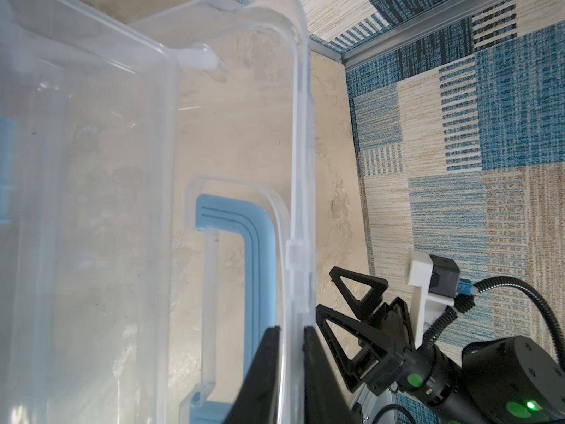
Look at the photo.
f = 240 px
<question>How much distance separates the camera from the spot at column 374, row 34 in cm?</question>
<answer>51.4</answer>
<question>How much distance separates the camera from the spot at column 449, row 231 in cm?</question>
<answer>54.1</answer>
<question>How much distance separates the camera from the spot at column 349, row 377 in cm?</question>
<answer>24.7</answer>
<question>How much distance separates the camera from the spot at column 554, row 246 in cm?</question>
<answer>43.0</answer>
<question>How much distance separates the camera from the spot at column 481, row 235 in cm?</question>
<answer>50.2</answer>
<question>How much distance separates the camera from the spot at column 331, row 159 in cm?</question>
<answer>49.9</answer>
